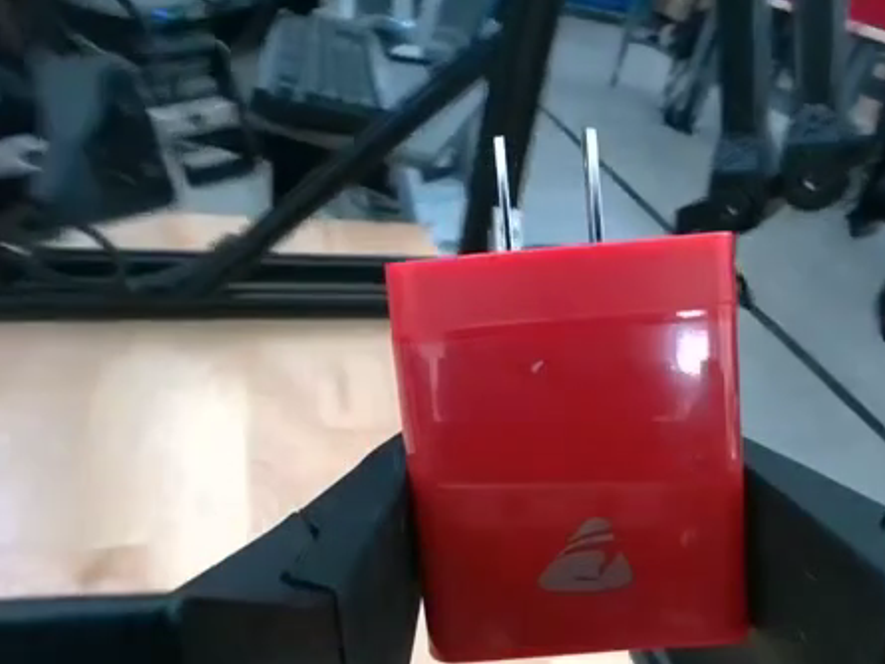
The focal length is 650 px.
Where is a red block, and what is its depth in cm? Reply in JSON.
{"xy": [565, 454], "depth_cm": 8.5}
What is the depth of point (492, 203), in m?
0.50
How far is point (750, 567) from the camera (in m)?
0.09
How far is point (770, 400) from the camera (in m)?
2.02
